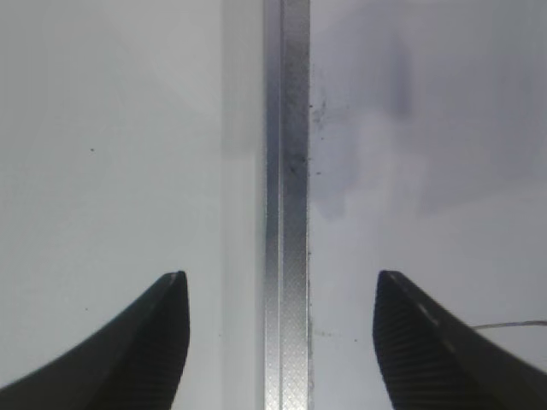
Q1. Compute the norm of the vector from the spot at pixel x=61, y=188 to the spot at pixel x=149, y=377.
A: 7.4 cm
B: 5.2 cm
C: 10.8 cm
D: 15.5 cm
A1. C

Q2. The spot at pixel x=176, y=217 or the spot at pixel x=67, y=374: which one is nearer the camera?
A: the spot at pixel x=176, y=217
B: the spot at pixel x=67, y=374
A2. B

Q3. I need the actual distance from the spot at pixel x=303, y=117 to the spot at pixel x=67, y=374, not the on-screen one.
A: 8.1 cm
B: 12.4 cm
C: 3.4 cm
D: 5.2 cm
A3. B

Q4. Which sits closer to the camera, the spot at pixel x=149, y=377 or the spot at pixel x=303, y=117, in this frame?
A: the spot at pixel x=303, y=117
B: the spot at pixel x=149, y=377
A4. B

